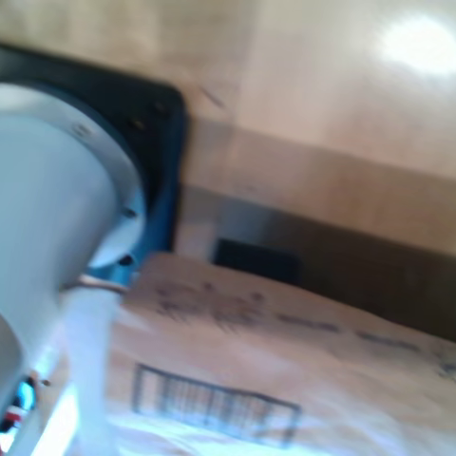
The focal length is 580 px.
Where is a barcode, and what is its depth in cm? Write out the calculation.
Pixel: (246, 415)
Edges: (134, 388), (297, 428)
Size in the image = √((297 − 134)² + (428 − 388)²) = 168 px
True size ≈ 7.7 cm
Depth = focal length × true size ÷ size in the image = 580 × 7.7 ÷ 168 = 26.6 cm
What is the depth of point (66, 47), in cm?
27.5
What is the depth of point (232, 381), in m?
0.257
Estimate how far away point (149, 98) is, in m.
0.278
